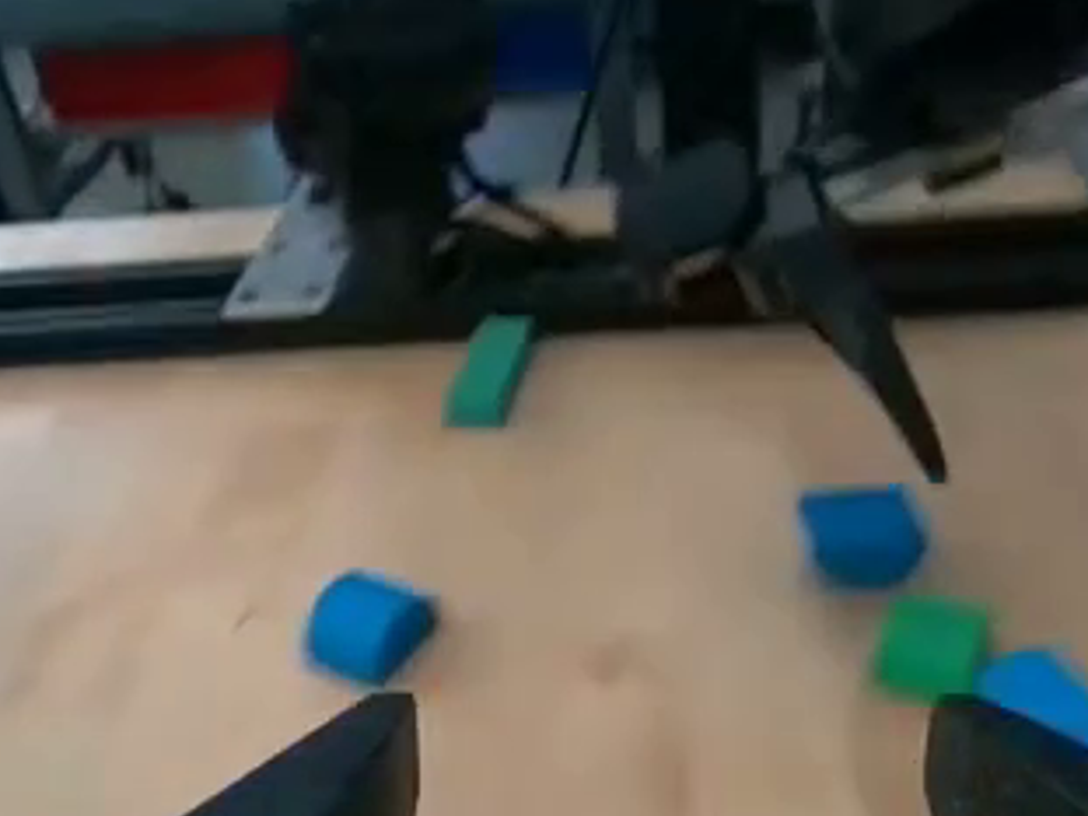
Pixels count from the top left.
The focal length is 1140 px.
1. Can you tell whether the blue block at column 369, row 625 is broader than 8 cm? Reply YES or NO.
NO
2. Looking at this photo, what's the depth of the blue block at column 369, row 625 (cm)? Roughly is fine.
about 36 cm
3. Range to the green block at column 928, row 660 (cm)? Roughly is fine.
about 34 cm
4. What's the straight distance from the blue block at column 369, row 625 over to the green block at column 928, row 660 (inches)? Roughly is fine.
about 7 in
